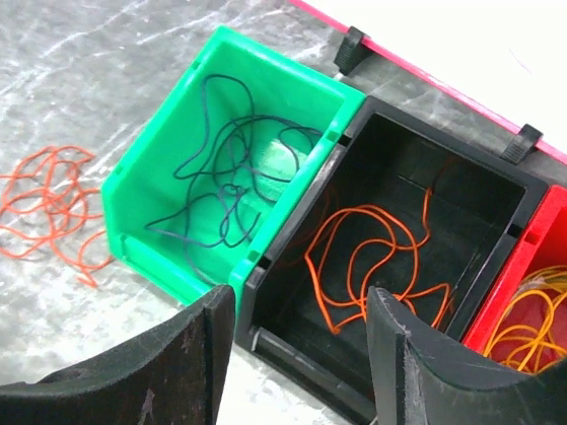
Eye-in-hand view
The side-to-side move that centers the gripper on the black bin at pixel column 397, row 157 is 0.062 m to the right.
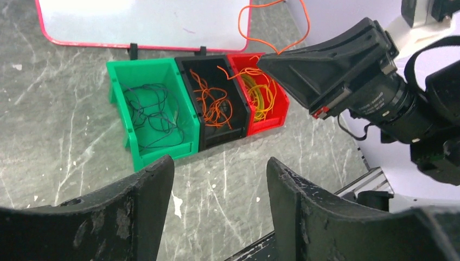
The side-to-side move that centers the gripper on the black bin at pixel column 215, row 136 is 0.024 m to the left.
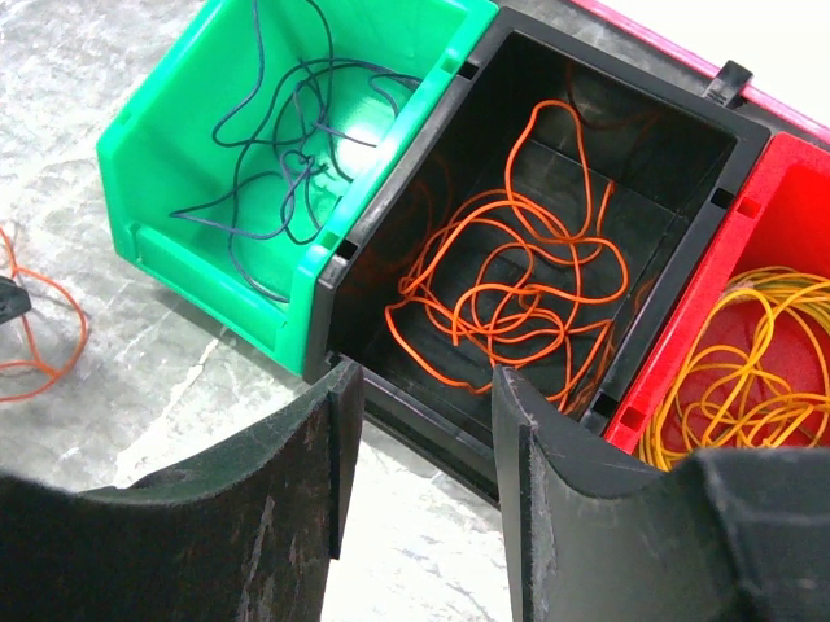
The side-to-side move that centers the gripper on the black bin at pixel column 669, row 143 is 0.098 m to the right.
